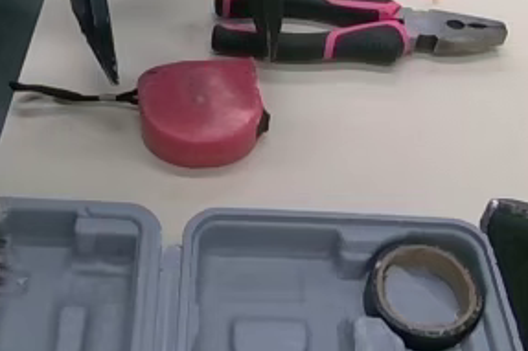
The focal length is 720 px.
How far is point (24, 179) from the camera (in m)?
0.320
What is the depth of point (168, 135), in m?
0.317
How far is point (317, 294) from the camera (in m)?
0.272
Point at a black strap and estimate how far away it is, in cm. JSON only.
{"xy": [56, 94], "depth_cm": 35.2}
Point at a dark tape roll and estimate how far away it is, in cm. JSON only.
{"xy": [429, 339], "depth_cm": 25.0}
